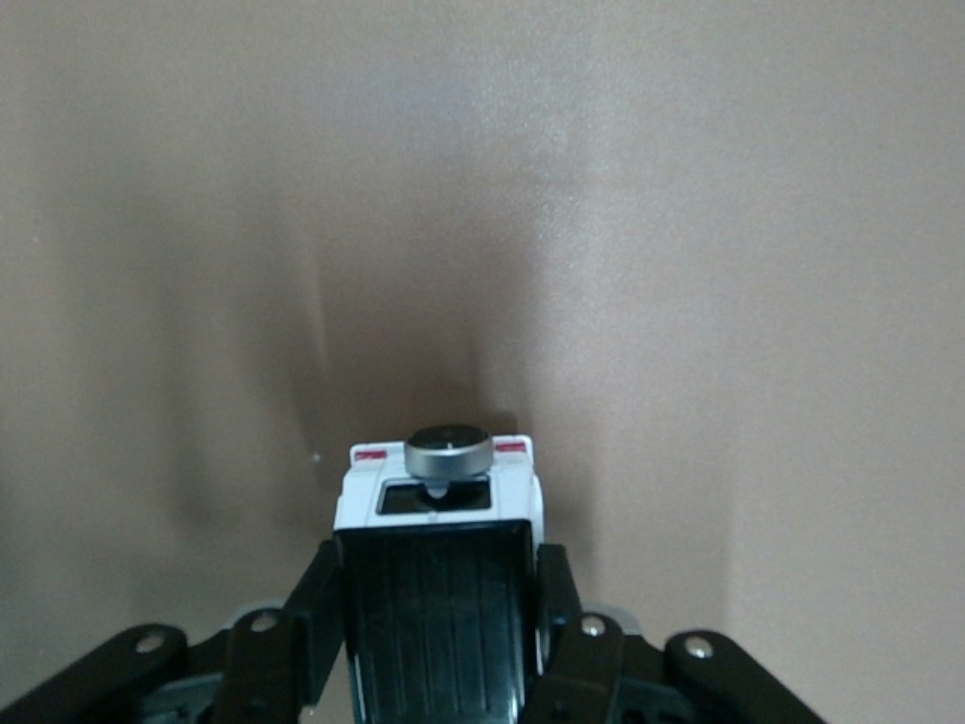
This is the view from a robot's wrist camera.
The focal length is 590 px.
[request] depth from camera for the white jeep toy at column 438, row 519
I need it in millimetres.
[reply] 136 mm
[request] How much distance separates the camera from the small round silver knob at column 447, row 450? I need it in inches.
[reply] 5.7 in
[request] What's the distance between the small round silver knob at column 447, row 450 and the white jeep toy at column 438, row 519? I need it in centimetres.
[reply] 1.7 cm
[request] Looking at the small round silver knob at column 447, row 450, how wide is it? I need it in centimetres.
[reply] 2.2 cm
